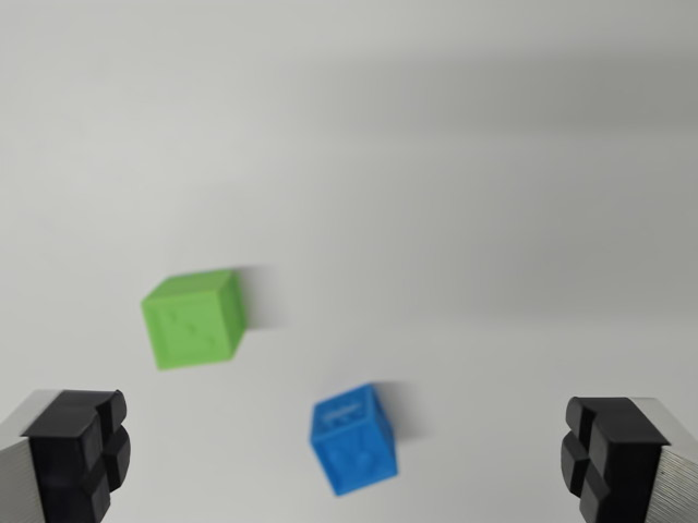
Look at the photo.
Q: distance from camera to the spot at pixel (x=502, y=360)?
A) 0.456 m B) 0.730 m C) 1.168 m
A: A
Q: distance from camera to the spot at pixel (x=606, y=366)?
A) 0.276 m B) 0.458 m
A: B
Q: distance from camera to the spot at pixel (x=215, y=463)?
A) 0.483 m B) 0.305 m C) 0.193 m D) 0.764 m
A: A
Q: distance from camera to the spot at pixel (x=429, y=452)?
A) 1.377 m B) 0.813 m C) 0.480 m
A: C
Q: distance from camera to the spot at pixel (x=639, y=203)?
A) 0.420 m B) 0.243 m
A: A
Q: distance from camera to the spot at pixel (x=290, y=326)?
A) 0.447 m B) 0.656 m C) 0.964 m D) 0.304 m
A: A
